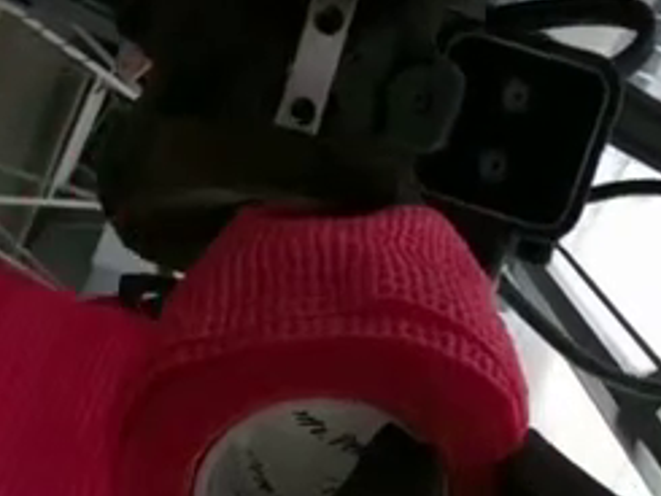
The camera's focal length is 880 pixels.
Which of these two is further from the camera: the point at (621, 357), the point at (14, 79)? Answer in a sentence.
Comparing the point at (621, 357) with the point at (14, 79), the object at greater depth is the point at (14, 79).
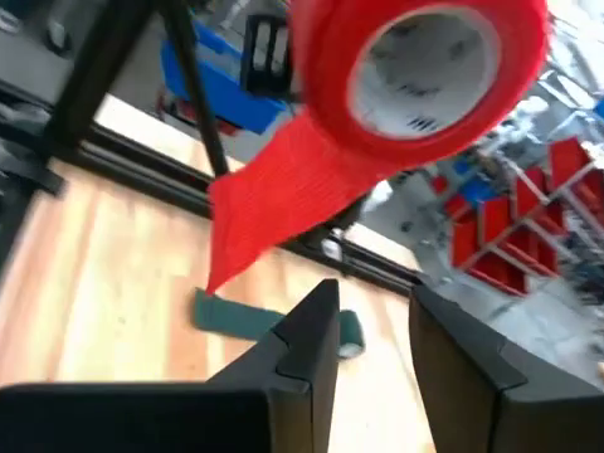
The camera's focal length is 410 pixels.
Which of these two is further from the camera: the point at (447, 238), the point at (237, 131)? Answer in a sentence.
Comparing the point at (447, 238) with the point at (237, 131), the object at greater depth is the point at (447, 238).
